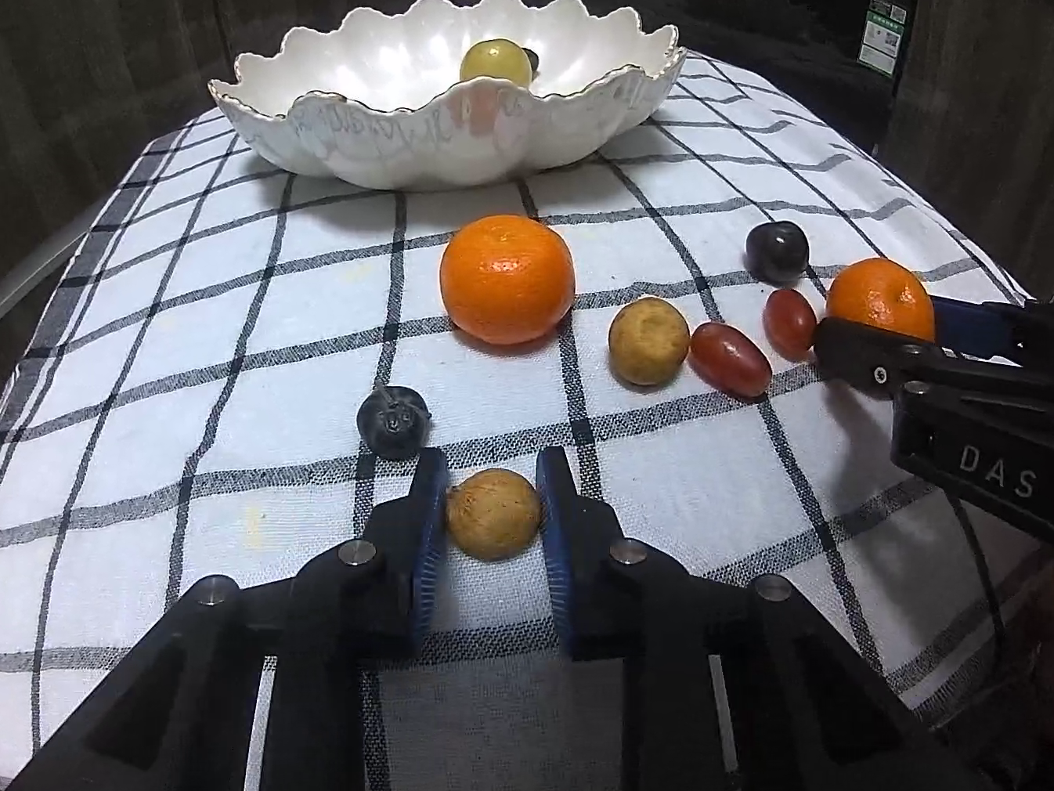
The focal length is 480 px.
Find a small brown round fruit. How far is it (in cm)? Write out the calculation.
Position in the image: (494, 509)
Opposite edges: (455, 541), (533, 488)
Size in pixels = √((533 - 455)² + (541 - 488)²) = 94 px
Actual size ≈ 2.2 cm
Distance from the camera = focal length · actual size / size in pixels = 480 · 2.2 / 94 = 11.2 cm
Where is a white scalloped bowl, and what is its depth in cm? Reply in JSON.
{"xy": [489, 131], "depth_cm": 17.6}
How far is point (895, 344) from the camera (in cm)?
10.0
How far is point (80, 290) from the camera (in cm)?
19.8
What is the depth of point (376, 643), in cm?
6.5
